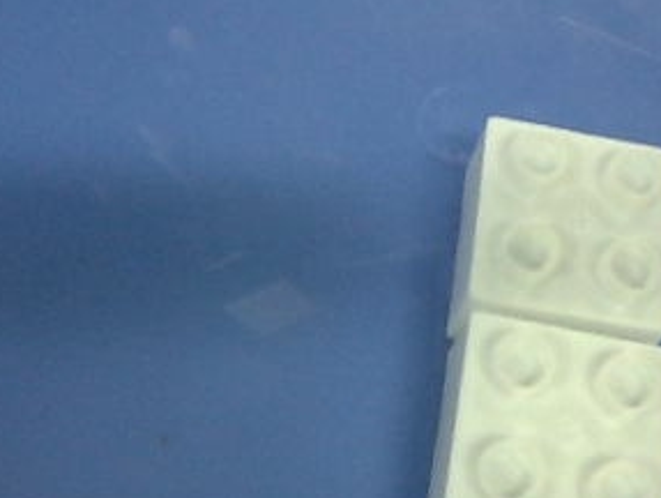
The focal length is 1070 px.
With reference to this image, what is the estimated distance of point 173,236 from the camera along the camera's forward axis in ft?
0.586

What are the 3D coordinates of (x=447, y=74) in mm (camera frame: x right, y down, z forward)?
(22, -32, 196)

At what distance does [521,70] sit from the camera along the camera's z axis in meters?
0.197

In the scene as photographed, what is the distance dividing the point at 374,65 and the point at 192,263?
5.0 centimetres

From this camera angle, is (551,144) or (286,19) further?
(286,19)

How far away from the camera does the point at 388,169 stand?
18.7 centimetres

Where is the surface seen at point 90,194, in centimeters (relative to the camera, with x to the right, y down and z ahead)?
(-3.9, -0.9, 18.0)

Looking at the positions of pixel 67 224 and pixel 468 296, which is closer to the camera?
pixel 468 296

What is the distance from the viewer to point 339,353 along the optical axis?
0.568 ft

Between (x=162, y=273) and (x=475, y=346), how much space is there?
5.4cm

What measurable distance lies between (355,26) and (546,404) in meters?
0.083

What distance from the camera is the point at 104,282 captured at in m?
0.175

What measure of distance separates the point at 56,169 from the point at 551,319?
0.085 metres

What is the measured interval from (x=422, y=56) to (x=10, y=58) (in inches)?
2.84

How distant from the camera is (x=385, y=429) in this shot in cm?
16.9

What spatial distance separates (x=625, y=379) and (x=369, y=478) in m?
0.042

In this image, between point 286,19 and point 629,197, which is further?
point 286,19

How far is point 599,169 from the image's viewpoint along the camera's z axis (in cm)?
16.6

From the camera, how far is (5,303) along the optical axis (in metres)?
0.172

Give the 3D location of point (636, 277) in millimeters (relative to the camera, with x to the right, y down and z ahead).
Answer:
(47, 4, 159)

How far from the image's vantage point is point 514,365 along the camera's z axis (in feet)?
0.501
